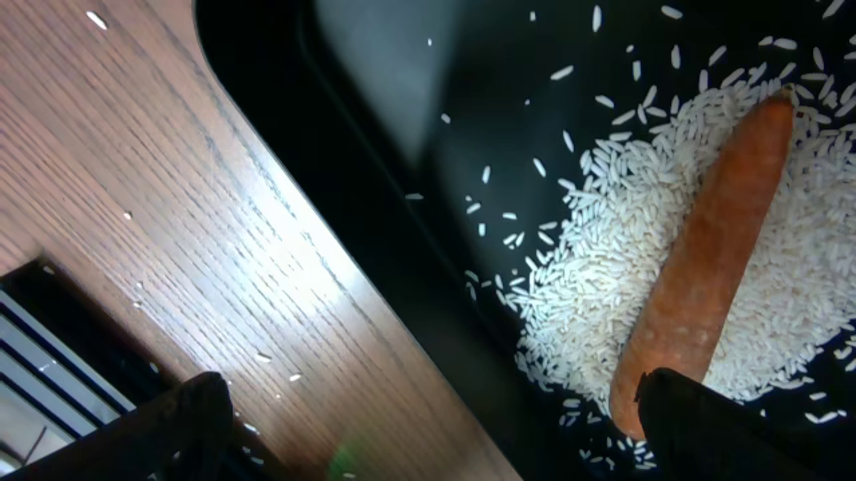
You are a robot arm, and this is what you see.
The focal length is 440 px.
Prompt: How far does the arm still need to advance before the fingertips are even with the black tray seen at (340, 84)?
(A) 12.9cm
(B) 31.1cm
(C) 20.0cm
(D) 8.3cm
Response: (D) 8.3cm

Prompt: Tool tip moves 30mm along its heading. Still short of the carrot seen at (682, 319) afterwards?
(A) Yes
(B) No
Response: (A) Yes

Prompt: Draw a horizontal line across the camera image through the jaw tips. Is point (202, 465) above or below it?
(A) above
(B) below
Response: (B) below

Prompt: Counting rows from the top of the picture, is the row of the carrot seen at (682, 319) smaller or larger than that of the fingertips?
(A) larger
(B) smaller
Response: (B) smaller

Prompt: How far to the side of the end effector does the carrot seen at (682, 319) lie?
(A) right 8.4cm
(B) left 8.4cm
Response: (A) right 8.4cm

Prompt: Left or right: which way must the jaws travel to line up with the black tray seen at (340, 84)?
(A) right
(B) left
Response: (B) left

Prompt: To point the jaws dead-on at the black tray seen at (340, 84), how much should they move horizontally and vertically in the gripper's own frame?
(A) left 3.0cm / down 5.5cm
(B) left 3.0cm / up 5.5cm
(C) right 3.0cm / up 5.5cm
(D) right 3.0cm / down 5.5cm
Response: (B) left 3.0cm / up 5.5cm

